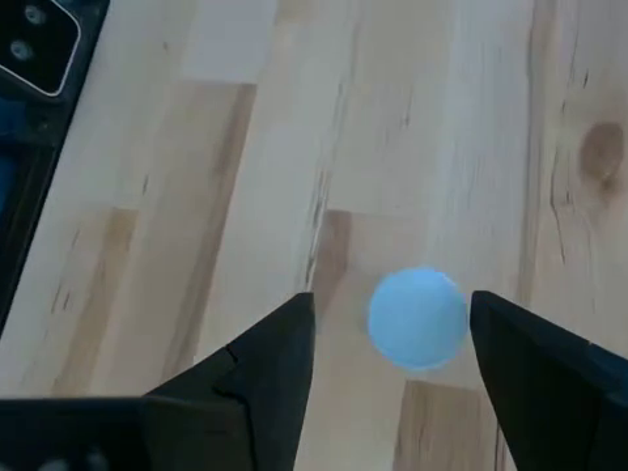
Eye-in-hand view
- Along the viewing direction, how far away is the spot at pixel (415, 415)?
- 159 millimetres
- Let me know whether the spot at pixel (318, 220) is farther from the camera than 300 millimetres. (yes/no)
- No
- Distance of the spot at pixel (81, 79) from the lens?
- 227 millimetres
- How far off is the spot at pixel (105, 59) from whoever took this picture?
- 230 millimetres
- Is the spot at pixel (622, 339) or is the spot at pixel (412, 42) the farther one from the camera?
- The spot at pixel (412, 42)
